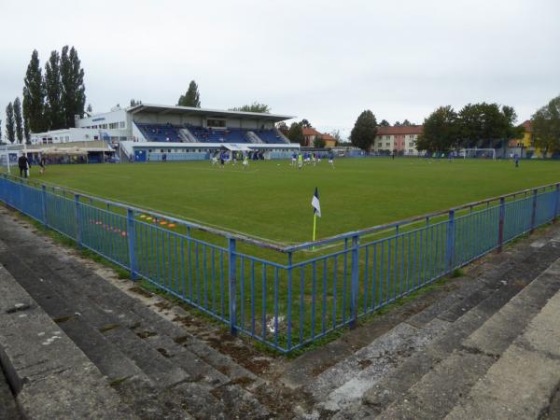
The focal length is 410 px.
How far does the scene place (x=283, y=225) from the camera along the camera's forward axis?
11.6 meters

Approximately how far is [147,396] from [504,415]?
262 centimetres

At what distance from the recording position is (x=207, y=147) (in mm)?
71875

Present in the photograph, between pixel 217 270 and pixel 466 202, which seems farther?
pixel 466 202

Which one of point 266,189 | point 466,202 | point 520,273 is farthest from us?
point 266,189

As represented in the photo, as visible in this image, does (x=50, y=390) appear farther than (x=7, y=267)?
No

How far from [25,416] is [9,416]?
1.40 ft

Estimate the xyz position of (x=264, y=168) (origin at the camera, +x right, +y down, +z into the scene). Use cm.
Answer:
(-160, -431, 4266)

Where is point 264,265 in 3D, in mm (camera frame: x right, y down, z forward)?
(-159, 574, 4246)

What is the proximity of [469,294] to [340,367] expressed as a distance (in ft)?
9.80

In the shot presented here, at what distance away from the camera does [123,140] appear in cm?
6769

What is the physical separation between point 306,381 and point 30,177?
32094 mm

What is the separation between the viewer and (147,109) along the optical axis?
70.1 m

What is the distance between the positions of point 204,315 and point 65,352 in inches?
74.2

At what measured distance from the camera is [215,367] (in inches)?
153

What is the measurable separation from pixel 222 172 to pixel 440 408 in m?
33.1

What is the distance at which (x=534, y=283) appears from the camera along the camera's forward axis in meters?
5.79

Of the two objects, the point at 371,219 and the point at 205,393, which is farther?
the point at 371,219

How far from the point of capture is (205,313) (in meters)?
5.21

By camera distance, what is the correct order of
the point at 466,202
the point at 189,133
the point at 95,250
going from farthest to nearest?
the point at 189,133 > the point at 466,202 > the point at 95,250

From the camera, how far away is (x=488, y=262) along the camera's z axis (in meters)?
7.62

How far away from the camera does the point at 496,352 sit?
3791 mm

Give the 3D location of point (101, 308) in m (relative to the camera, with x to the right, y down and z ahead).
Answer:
(-2.34, 1.29, 5.38)
